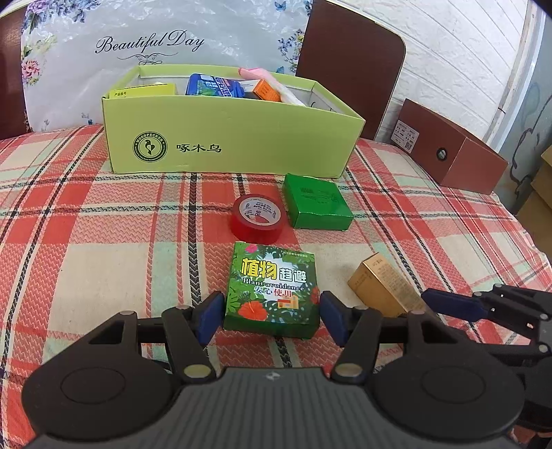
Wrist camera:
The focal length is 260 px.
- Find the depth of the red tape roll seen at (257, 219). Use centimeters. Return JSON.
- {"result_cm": 20.9}
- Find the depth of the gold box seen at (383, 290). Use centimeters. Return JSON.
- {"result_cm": 17.3}
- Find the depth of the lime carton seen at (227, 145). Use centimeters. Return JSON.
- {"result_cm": 24.8}
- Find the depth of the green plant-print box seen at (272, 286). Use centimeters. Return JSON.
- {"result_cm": 15.5}
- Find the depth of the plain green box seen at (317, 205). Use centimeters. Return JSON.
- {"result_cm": 24.1}
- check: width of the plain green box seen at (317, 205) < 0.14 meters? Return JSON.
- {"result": true}
